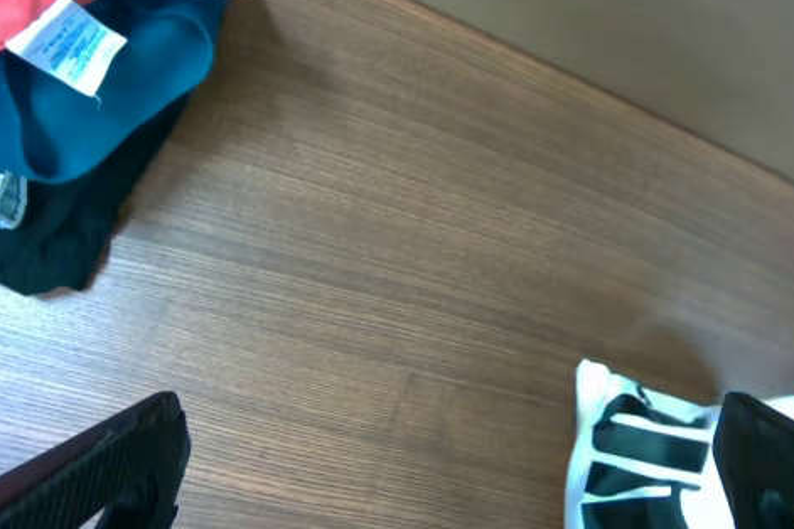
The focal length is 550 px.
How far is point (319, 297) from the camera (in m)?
0.38
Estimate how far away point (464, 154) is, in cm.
43.6
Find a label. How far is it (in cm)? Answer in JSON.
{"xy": [68, 42], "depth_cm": 24.8}
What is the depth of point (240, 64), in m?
0.39
